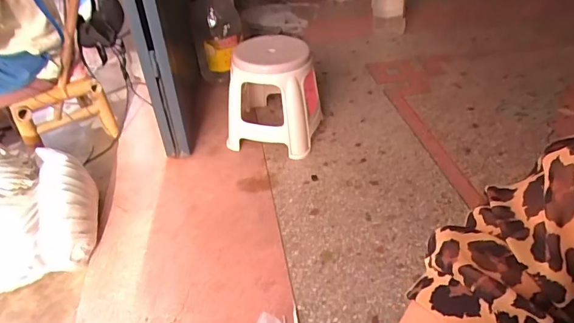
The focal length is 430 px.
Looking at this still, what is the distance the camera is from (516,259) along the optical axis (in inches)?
10.72

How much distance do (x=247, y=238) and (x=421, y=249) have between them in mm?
460

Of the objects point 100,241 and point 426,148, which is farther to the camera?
point 426,148

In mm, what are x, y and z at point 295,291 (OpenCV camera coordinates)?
(20, 312, 1020)

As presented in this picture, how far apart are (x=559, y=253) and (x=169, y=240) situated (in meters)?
1.072

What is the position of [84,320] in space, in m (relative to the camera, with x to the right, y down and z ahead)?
(-0.464, 0.365, 0.975)

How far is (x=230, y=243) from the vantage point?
115.3 centimetres

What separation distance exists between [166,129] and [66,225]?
1.509 ft

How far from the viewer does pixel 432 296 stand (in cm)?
28.2

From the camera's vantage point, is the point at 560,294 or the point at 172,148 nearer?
the point at 560,294

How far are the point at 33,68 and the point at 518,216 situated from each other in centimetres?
140.4

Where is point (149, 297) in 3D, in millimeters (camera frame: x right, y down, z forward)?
(-331, 328, 1025)

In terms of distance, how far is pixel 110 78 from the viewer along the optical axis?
2.018m

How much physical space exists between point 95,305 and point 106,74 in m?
1.319

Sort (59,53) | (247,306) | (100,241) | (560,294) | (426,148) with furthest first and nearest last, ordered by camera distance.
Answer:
(426,148) > (59,53) > (100,241) > (247,306) > (560,294)

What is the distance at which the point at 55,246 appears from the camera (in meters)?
1.040

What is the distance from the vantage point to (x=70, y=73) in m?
1.427

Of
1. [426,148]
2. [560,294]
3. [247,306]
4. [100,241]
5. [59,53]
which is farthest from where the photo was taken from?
[426,148]

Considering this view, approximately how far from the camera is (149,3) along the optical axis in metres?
1.087

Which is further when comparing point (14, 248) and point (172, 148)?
point (172, 148)

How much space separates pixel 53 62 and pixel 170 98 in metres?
0.388

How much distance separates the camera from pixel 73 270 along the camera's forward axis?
1098 mm

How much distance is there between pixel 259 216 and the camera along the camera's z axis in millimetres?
1234
